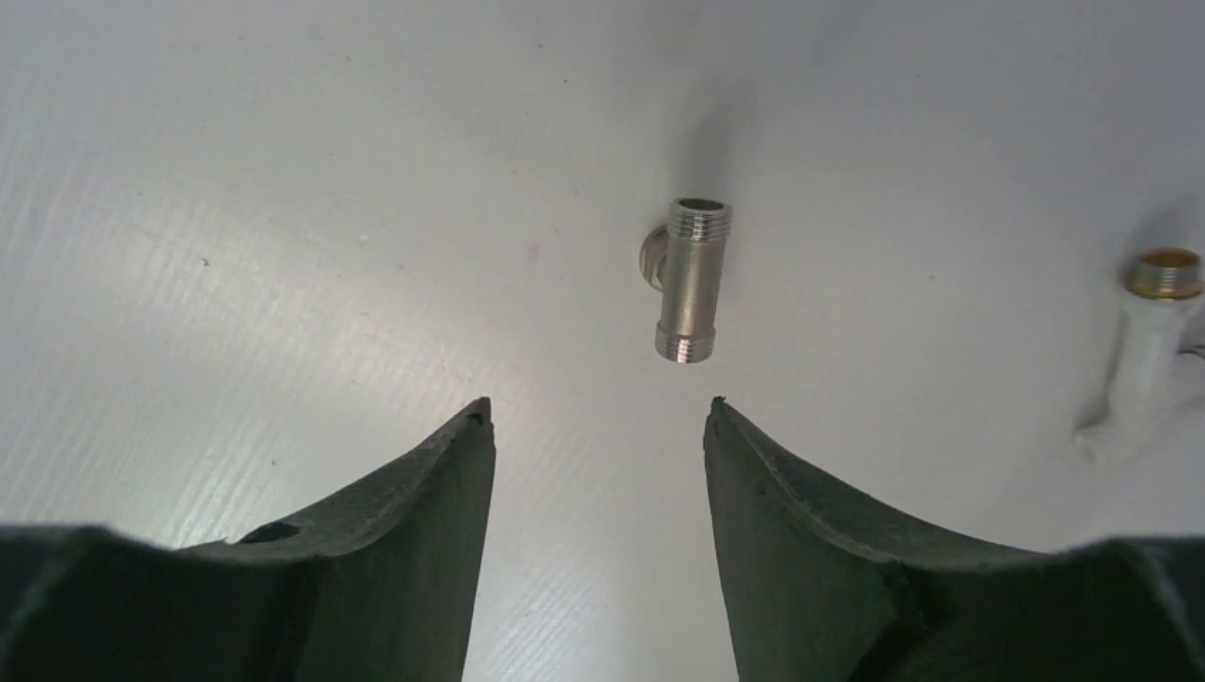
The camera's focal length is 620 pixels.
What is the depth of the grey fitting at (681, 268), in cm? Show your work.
Physical span ≈ 5.4 cm
Endpoints: (669, 358), (691, 198)
Span in pixels = sqrt((691 - 669)^2 + (358 - 198)^2) = 162 px
Distance from the camera = focal length * physical span / span in pixels = 620 * 5.4 / 162 = 20.7 cm
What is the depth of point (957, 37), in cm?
20.5
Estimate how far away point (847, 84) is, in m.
0.206
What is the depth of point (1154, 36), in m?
0.217
